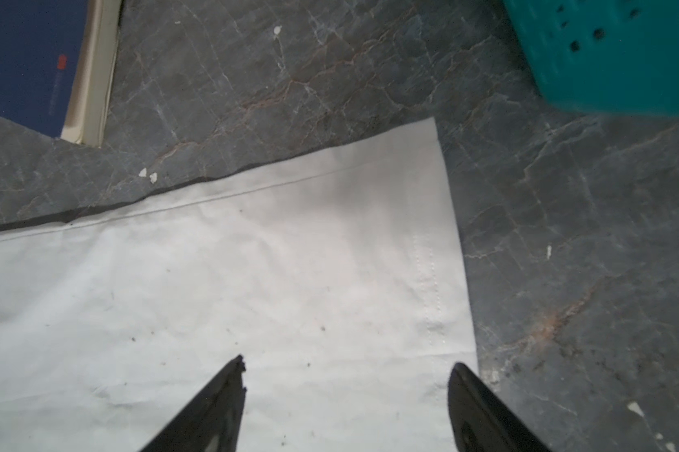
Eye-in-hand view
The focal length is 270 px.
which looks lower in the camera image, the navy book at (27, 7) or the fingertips the fingertips
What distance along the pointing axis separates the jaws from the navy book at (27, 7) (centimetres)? 12.1 centimetres
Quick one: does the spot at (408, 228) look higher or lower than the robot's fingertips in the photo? higher
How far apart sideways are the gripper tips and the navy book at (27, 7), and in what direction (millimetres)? left by 171 millimetres
